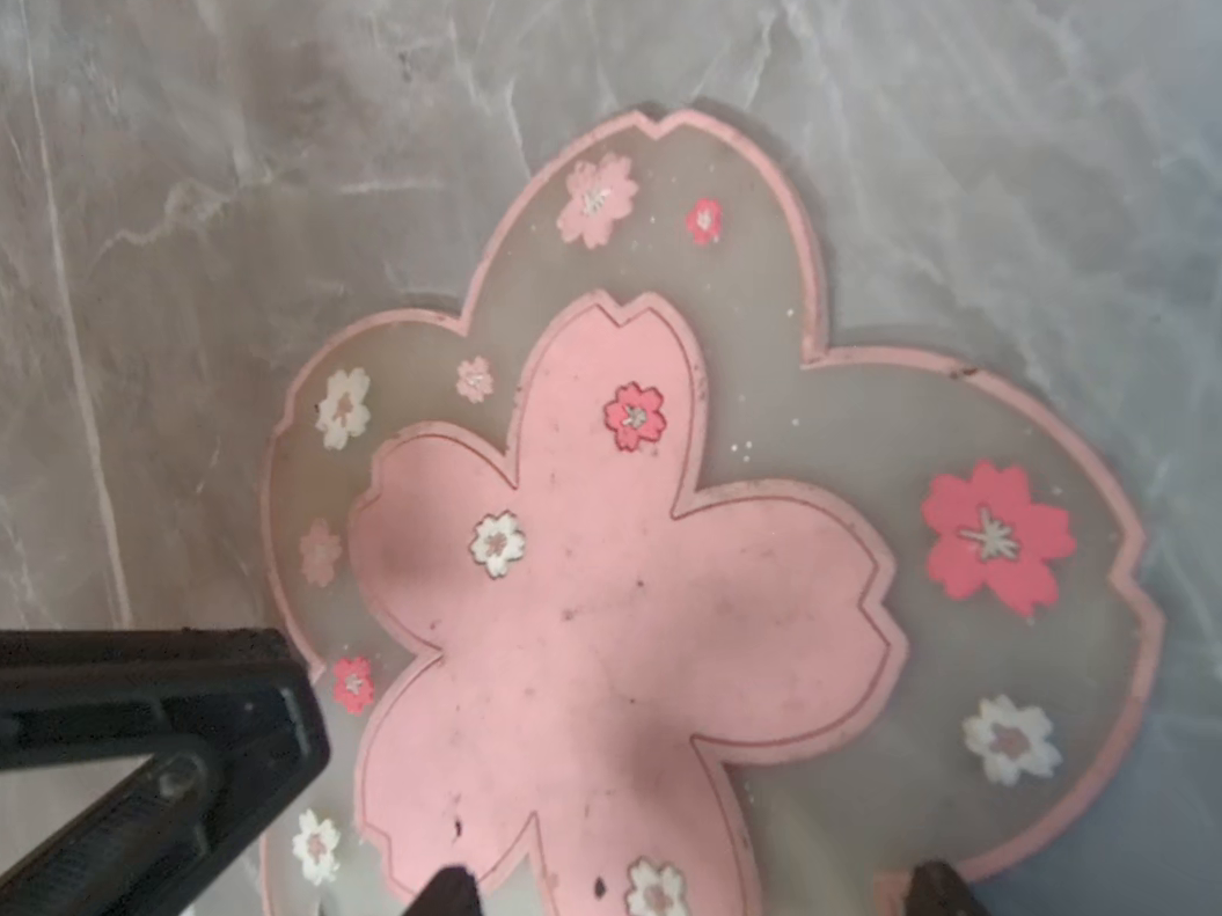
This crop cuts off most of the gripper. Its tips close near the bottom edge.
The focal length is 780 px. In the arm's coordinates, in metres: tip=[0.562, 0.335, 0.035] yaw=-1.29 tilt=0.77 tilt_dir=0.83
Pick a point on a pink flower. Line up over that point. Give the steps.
Pink flower: at (1005, 533)
Where the gripper would land: (730, 869)
Error right in the picture ≈ 0.039 m
Error up in the picture ≈ 0.042 m
Picture right, in the arm's axes = (cos(yaw), sin(yaw)) = (cos(-1.29), sin(-1.29)) = (0.277, -0.961)
Picture up, in the arm's axes = (-sin(yaw), cos(yaw)) = (0.961, 0.277)
Move = error right * picture right + error up * picture up = 0.039 * (0.277, -0.961) + 0.042 * (0.961, 0.277) = (0.051, -0.026) m
New position = tip + move = (0.562, 0.335) + (0.051, -0.026) = (0.613, 0.309) m
Length of the move = sqrt(0.051^2 + (-0.026)^2) = 0.057 m
Lined up to begin with (within 0.02 m)? 0.057 >= 0.02, so no
